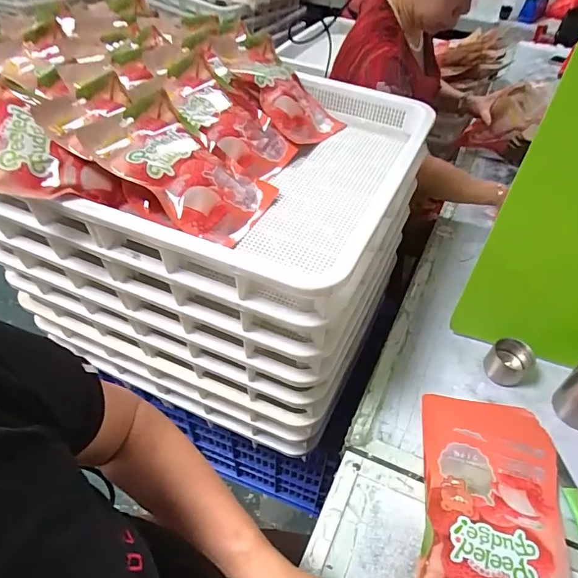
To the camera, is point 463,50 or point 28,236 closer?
point 28,236

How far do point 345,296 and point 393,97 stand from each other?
16.62 inches

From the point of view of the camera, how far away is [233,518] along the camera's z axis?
1.198 feet

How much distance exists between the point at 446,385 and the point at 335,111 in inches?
20.12

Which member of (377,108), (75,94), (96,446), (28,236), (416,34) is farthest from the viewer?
(416,34)

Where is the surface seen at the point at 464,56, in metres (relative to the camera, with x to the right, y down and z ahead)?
(0.469, -0.612, 1.180)

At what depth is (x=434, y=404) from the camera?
24.08 inches

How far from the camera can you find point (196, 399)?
0.758 m

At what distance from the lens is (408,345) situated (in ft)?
2.295

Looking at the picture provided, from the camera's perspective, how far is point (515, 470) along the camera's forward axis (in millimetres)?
535

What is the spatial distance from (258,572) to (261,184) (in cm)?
47.2

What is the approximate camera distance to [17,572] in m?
0.216

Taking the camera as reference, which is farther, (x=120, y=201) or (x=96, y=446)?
(x=120, y=201)

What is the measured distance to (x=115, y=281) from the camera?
60.5cm

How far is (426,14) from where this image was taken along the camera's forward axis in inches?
34.83

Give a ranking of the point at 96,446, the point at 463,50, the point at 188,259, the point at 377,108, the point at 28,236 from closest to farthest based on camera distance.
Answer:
1. the point at 96,446
2. the point at 188,259
3. the point at 28,236
4. the point at 377,108
5. the point at 463,50

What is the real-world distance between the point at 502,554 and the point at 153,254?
547mm

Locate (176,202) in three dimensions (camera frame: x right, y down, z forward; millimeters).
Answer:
(-133, -101, 523)

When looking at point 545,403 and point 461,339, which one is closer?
point 545,403

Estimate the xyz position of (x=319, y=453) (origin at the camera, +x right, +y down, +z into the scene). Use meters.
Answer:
(0.067, 0.360, 0.893)

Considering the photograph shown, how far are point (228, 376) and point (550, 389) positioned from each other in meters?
0.507

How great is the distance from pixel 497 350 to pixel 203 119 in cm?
56.5

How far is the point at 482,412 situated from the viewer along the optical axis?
1.978ft
